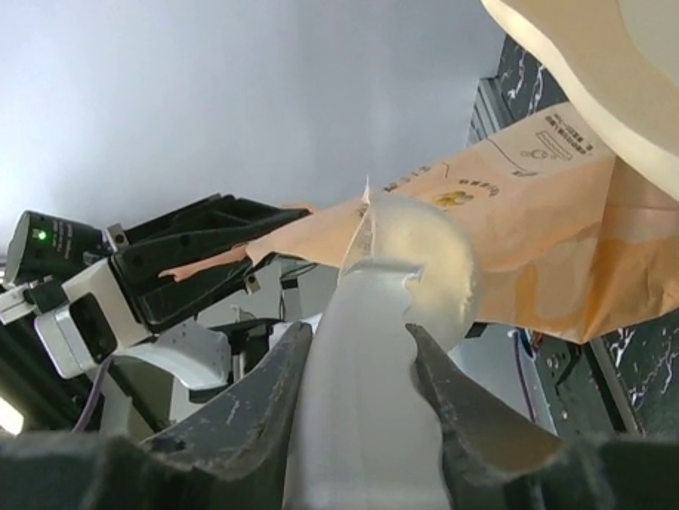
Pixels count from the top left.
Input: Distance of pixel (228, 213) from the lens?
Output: 40.4cm.
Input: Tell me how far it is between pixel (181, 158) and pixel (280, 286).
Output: 27.2cm.
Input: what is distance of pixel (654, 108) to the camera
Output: 20.5cm.
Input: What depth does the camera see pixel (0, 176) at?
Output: 84.5cm.
